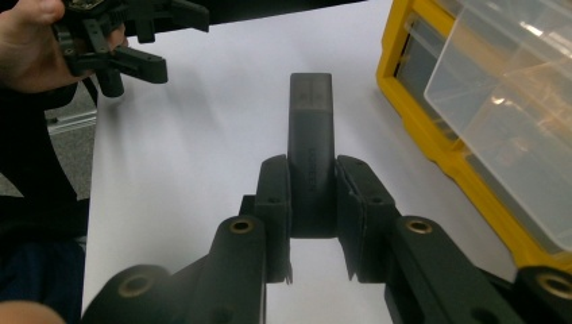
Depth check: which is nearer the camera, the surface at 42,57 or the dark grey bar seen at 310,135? The dark grey bar seen at 310,135
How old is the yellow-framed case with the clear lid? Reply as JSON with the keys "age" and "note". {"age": null, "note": "The photo can't show how old the case is."}
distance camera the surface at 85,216 Around 16.1 inches
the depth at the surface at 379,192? Around 3.0 inches
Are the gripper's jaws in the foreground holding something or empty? Holding something
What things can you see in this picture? A dark bar between black gripper jaws, a yellow-framed case with clear plastic, a white tabletop, and a person's hand on another black gripper-like device.
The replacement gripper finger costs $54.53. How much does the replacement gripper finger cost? $54.53
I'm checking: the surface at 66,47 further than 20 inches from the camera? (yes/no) No
